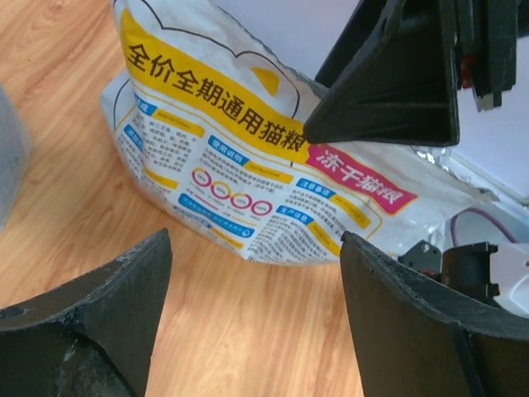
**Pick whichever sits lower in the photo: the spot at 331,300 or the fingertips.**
The spot at 331,300 is lower in the photo.

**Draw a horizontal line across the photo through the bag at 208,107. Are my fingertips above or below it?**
The fingertips appear below the bag at 208,107 in the photo.

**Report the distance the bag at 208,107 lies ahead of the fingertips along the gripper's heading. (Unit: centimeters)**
That'd be 13.6 centimetres.

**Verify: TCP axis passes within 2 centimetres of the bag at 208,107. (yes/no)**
no

